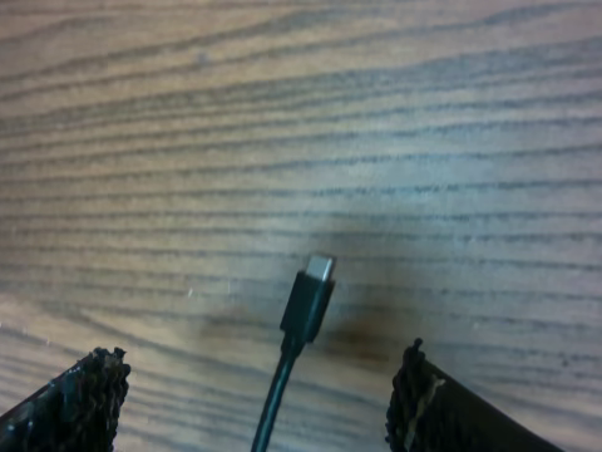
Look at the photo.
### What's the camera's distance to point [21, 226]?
I'd estimate 15.4 centimeters.

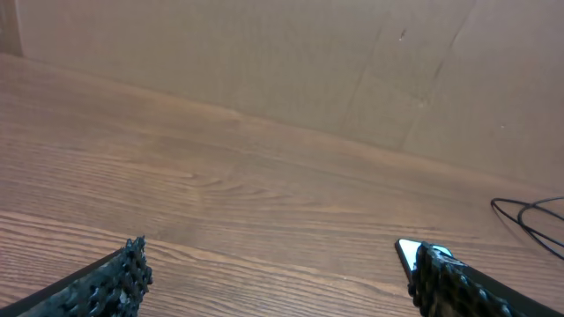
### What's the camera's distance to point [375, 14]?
I'd estimate 52.4 centimeters.

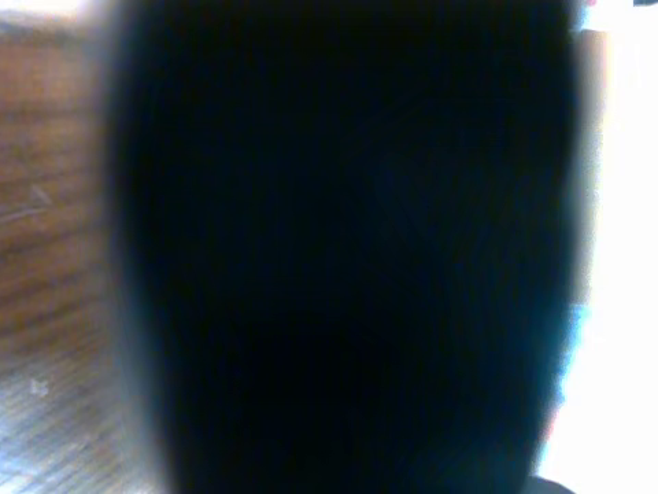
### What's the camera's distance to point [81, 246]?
I'd estimate 7.8 centimeters.

